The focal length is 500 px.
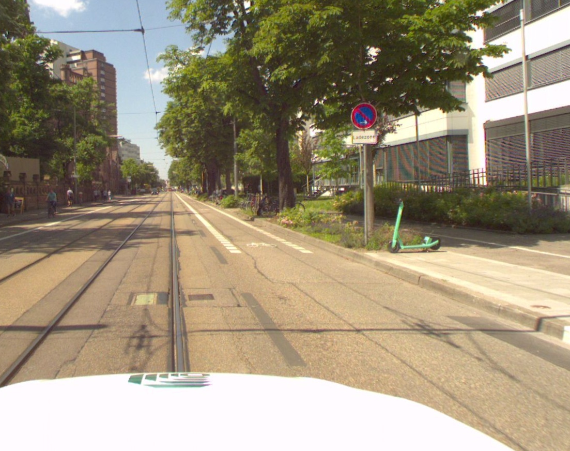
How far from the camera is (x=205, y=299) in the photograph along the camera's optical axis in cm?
686

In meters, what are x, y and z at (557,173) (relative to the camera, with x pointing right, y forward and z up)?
(9.73, 21.77, 2.05)

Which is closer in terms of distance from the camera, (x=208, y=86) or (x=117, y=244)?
(x=117, y=244)

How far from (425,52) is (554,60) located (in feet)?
49.8

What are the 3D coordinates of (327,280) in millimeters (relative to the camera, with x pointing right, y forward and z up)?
(601, 8969, -896)

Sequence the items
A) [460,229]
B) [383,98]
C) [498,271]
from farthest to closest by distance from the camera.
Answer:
1. [460,229]
2. [383,98]
3. [498,271]

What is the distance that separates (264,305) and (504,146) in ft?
82.3

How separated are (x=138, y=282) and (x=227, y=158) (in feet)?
115

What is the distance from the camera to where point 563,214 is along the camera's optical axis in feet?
51.9

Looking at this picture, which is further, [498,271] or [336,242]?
[336,242]

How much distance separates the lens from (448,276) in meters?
8.93

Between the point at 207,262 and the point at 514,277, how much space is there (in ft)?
17.2

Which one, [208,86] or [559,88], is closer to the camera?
[208,86]

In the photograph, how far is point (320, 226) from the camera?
53.9 feet

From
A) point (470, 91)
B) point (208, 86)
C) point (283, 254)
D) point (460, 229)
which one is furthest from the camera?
point (470, 91)

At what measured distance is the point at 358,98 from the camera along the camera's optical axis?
1398 cm

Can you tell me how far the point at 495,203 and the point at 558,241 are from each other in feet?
12.9

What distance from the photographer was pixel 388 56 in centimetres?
1265

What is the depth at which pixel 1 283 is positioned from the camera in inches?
309

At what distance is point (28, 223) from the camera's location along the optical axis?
24.4 meters

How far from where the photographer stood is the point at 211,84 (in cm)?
2157

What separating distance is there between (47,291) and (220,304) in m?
2.78

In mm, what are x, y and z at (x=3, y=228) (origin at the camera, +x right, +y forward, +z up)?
(-13071, 21119, -282)
